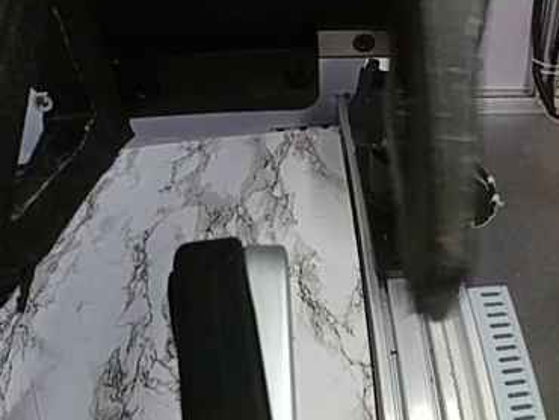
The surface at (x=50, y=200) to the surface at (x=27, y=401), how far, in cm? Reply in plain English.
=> Straight line: 37.4 cm.
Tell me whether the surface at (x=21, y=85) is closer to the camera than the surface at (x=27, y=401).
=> yep
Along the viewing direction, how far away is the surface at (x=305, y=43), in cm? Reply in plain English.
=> Roughly 12.6 cm.
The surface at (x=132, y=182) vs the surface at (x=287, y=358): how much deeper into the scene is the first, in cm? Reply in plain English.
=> The surface at (x=132, y=182) sits 50.9 cm further back.
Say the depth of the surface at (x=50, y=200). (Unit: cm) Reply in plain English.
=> Maybe 9.1 cm.
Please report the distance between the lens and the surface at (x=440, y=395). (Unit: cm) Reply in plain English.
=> About 35.6 cm.
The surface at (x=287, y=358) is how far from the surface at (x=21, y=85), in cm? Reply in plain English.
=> Straight line: 6.4 cm.
